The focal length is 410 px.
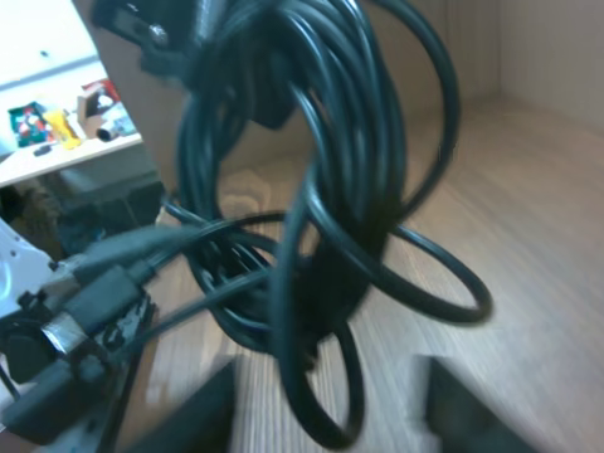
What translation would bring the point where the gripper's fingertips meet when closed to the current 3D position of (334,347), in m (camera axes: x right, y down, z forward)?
(0.027, 0.097, 0.345)

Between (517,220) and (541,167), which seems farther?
(541,167)

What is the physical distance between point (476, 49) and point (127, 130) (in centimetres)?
158.7

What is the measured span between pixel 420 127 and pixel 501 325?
53.5cm

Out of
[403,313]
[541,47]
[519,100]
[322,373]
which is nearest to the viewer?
[322,373]

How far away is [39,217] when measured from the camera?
2.35 meters

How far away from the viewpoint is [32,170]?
196.5 centimetres

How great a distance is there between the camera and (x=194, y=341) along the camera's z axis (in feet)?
1.70

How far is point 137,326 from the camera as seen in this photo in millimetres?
551

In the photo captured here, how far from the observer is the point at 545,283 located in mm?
415

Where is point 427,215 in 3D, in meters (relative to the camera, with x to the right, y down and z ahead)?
(0.183, -0.015, 0.581)

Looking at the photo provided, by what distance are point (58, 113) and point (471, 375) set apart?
7.529 feet

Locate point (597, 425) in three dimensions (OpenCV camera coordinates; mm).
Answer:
(228, 154, 293)

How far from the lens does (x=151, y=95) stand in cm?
83.6

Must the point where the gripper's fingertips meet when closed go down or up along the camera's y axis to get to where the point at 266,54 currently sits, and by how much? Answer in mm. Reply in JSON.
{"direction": "up", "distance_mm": 85}

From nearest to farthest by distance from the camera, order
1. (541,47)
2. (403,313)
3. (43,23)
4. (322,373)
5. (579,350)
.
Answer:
(579,350), (322,373), (403,313), (541,47), (43,23)

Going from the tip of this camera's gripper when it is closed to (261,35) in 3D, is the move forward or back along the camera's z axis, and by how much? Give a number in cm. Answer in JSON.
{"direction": "forward", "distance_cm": 2.3}

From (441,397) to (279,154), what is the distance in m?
0.88

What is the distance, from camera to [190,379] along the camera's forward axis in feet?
1.54

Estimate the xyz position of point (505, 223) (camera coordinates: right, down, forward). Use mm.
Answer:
(268, -4, 515)

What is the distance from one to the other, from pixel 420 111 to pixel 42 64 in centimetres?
223.7

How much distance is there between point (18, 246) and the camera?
15.22 inches

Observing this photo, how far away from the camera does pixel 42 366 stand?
1.293ft

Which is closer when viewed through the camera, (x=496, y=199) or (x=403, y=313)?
(x=403, y=313)

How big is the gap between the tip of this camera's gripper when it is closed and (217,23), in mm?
102

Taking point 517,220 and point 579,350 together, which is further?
point 517,220

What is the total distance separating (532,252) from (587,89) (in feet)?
1.18
